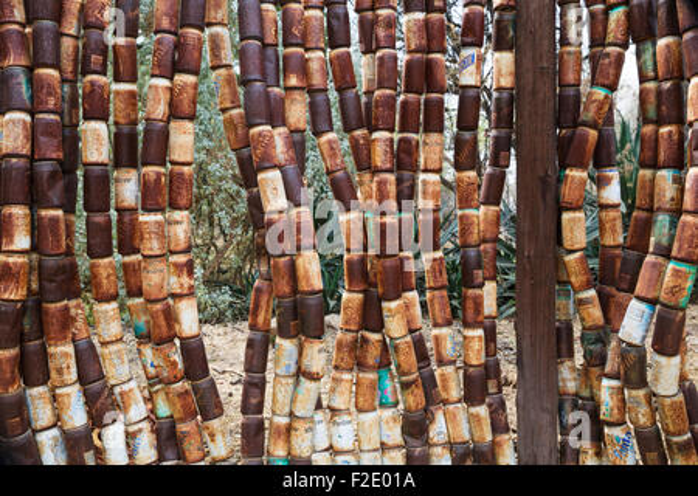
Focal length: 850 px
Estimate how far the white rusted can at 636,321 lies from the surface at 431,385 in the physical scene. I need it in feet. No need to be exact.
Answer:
2 feet
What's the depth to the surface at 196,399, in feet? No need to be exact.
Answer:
8 feet
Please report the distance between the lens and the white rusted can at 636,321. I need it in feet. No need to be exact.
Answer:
8 feet
